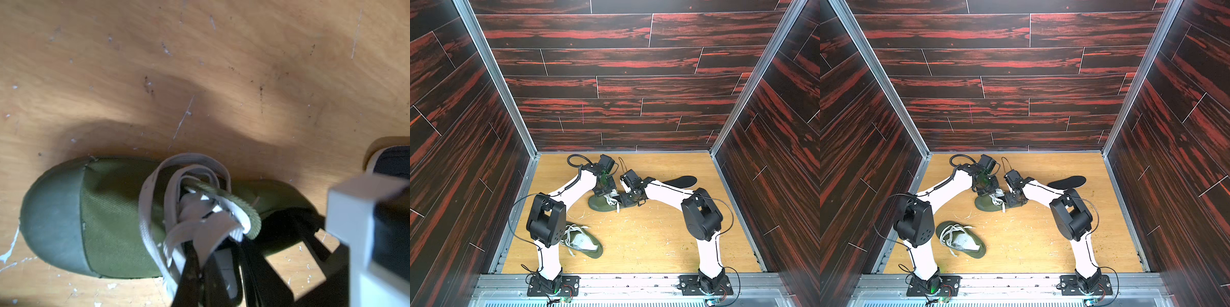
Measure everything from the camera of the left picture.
Prompt: Compute the depth of the spot at pixel (x=32, y=118) in camera coordinates. In cm, please.
Response: Roughly 13 cm.

Prompt: Depth to the spot at pixel (x=312, y=290), please. In cm, please.
Response: Looks like 9 cm.

Prompt: The spot at pixel (x=206, y=11) is how far from the camera? In cm, please.
Response: Around 16 cm.

Prompt: In the actual world, the spot at pixel (x=312, y=290) is how far from the spot at pixel (x=17, y=92)? In cm, please.
Response: It comes to 23 cm.

Prompt: Give me the direct distance from the spot at pixel (x=32, y=118) to the spot at pixel (x=55, y=158). In cm, please.
Response: approx 3 cm

